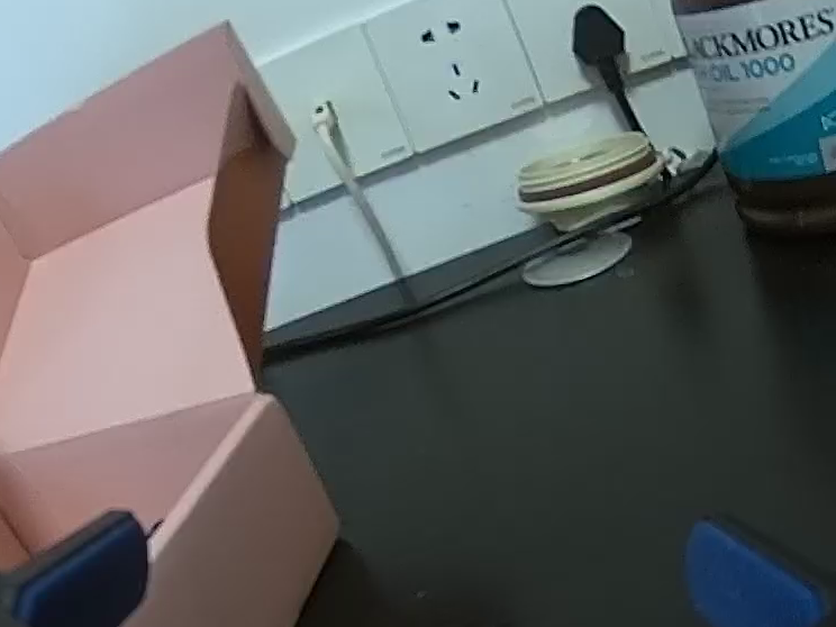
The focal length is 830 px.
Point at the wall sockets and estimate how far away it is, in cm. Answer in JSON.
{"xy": [464, 69], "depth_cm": 49.3}
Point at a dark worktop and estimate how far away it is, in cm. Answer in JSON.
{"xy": [689, 366], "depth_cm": 29.3}
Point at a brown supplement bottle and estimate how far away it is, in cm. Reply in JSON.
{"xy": [801, 52], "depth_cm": 29.5}
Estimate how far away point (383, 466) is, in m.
0.321
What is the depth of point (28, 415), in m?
0.327
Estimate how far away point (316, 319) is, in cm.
53.2
